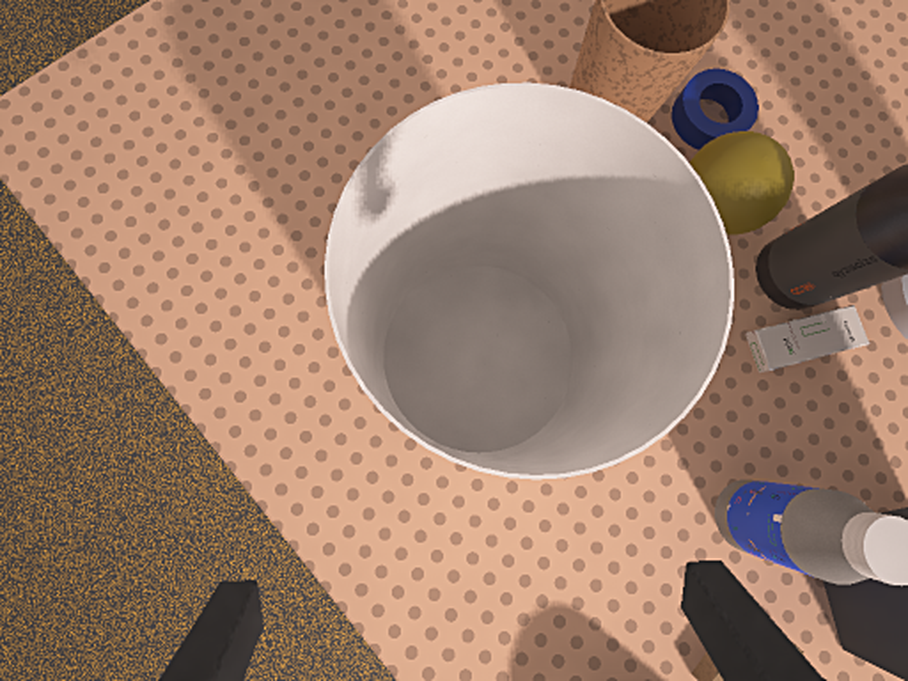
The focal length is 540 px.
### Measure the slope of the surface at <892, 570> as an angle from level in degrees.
0

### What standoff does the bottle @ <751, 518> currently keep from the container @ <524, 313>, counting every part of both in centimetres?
11.7

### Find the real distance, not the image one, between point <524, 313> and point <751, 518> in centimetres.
18.4

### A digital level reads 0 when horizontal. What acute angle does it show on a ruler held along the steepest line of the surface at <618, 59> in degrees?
87

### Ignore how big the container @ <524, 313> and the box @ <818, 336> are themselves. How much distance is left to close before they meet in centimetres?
12.3

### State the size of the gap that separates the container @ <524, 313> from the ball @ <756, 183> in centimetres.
10.6

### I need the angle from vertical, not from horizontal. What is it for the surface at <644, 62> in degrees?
3

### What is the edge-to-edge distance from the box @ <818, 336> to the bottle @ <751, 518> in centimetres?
7.3

